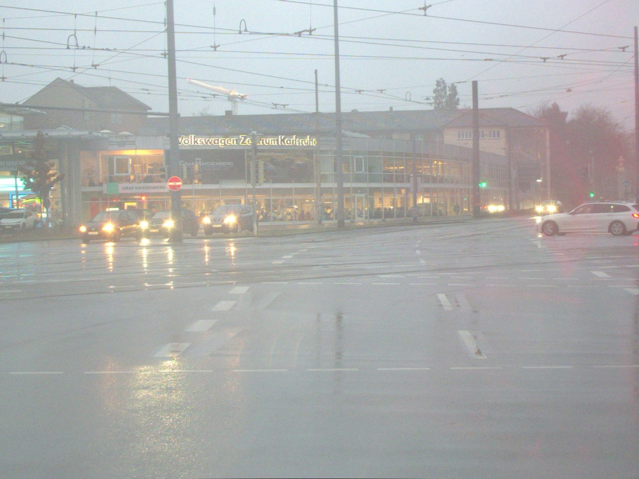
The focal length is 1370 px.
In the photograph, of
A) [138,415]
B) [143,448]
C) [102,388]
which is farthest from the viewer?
[102,388]

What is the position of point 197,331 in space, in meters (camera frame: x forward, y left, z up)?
(57.06, 5.08, -3.84)

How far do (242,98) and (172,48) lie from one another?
3.52 meters

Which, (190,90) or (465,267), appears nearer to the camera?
(465,267)

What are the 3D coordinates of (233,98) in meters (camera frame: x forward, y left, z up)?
(57.06, 3.59, 5.86)

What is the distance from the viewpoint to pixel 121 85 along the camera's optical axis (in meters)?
56.4

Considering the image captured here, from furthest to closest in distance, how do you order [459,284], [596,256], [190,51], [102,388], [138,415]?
[190,51]
[596,256]
[459,284]
[102,388]
[138,415]

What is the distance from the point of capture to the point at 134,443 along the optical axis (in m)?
9.01

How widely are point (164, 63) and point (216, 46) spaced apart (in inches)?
88.6

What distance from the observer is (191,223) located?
188 feet

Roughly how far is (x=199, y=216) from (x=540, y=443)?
48393 mm

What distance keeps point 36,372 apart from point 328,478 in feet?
18.8

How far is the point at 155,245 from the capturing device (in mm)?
56868

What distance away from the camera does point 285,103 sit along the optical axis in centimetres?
5734

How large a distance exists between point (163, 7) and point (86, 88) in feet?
15.2

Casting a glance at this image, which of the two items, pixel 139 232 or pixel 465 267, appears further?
pixel 139 232

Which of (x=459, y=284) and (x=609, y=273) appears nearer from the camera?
(x=459, y=284)

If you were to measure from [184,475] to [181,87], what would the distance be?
4972 centimetres

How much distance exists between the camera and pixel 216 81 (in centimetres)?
5689

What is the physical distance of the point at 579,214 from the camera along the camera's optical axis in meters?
57.7

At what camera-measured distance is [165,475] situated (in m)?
7.80

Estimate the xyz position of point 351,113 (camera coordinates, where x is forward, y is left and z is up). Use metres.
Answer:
(78.56, -1.84, 7.19)

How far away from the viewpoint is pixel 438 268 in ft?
98.4
